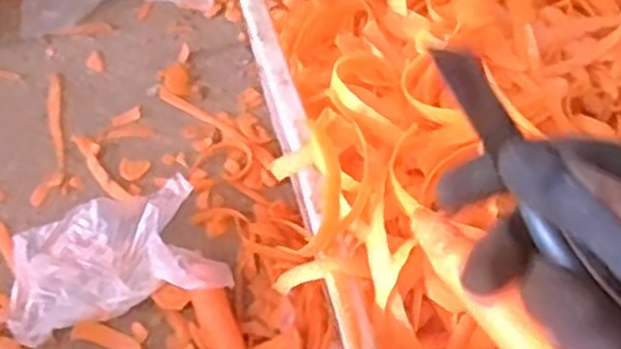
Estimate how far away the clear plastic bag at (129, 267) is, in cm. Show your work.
Edges: (9, 332), (228, 265)
Actual size ≈ 23.1 cm
Size in the image = sqrt((228 - 9)^2 + (332 - 265)^2) = 229 px
Focal length ≈ 750 px
Distance from the camera = focal length * actual size / size in the image = 750 * 23.1 / 229 = 75.7 cm
